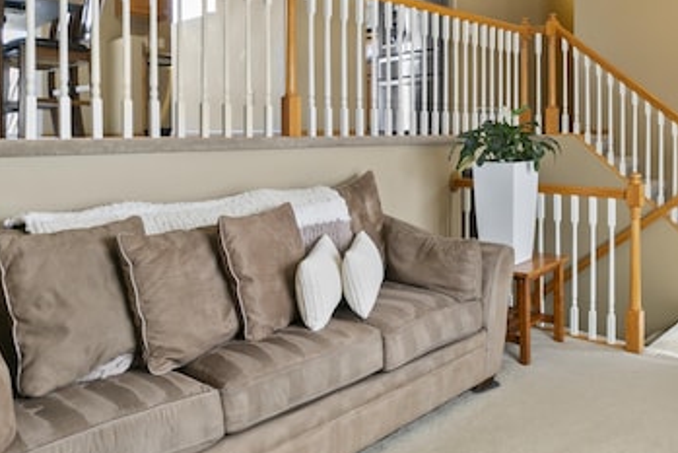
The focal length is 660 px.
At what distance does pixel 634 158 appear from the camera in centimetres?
500

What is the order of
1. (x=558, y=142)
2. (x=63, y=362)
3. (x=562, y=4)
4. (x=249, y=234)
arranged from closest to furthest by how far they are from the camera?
(x=63, y=362), (x=249, y=234), (x=558, y=142), (x=562, y=4)

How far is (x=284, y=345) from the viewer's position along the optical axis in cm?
231

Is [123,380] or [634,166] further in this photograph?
[634,166]

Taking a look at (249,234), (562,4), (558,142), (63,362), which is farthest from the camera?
(562,4)

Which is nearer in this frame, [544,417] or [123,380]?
[123,380]

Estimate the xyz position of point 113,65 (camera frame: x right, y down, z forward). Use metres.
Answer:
(-2.17, -1.60, 6.73)

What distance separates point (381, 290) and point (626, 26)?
391cm

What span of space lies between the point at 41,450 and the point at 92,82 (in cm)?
153

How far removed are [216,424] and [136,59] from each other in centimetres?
458

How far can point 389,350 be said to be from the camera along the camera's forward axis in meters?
2.51

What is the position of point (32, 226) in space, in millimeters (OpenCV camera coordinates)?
(-975, -8, 2290)

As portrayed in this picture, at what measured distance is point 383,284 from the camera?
10.0 ft

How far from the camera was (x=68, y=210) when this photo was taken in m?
2.63

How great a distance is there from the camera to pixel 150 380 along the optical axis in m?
2.05

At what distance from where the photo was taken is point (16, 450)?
165 centimetres

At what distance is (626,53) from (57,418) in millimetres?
5214

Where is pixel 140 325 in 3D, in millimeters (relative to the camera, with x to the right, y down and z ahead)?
(-593, 297, 2146)

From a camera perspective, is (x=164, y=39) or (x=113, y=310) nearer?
(x=113, y=310)

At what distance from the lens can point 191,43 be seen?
5699mm

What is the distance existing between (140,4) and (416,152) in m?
3.72

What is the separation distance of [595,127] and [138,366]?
178 inches

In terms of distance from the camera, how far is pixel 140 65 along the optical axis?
5.78m
